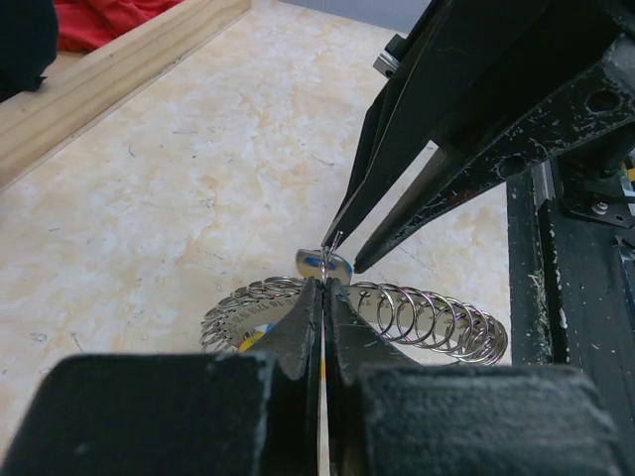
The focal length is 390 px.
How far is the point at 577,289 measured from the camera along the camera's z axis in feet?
1.07

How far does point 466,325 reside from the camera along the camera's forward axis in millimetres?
146

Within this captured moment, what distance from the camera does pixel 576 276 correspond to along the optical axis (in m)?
0.34

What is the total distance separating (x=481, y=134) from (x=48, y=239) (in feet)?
1.02

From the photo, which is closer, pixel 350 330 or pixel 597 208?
pixel 350 330

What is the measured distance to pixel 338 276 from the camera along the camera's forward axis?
0.486ft

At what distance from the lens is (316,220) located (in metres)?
0.34

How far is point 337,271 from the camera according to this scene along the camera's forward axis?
0.15 meters

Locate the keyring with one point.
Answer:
(427, 321)

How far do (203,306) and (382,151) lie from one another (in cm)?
18.7

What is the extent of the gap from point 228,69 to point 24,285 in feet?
1.08

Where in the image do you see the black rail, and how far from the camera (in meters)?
(575, 297), 0.320 meters

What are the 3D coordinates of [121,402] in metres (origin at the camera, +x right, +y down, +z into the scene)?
(-0.017, 0.014, 0.032)

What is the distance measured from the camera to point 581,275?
336 mm

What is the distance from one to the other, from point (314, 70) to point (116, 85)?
235mm

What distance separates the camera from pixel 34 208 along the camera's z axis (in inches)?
12.09

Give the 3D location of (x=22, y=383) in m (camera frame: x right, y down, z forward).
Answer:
(-0.179, 0.086, 0.228)

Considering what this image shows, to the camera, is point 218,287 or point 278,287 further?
point 218,287

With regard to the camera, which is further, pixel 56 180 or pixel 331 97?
pixel 331 97
